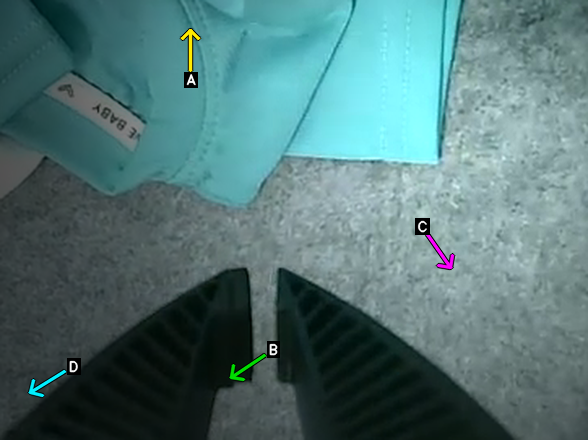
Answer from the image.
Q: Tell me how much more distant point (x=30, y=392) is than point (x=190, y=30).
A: Roughly 6.4 cm farther from the camera.
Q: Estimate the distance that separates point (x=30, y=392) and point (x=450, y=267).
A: Estimated: 16.2 cm.
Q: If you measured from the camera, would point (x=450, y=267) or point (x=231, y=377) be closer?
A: Point (x=231, y=377), by the look of it.
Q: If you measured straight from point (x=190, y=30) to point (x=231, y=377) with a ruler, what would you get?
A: Best guess: 12.4 cm.
